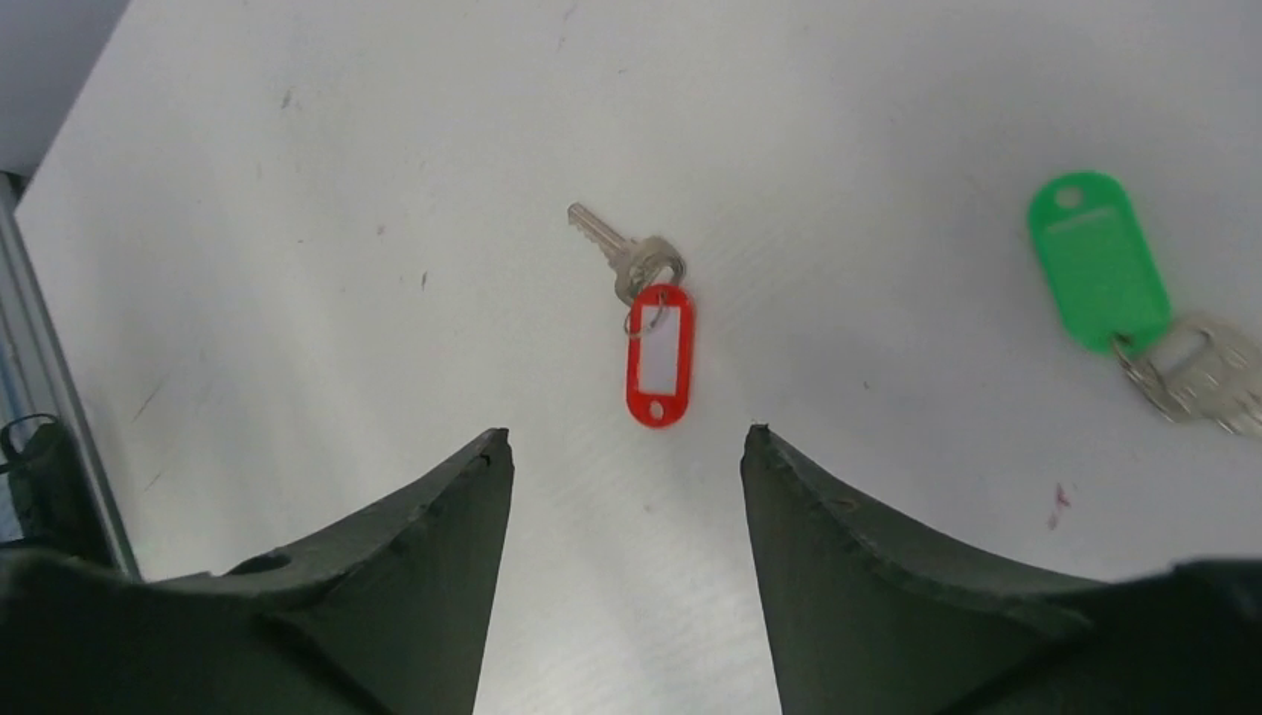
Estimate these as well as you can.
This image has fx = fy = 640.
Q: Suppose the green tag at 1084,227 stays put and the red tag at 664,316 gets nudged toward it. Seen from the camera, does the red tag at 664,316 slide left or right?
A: right
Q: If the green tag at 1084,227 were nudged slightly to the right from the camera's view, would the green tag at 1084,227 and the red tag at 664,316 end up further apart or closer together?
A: further apart
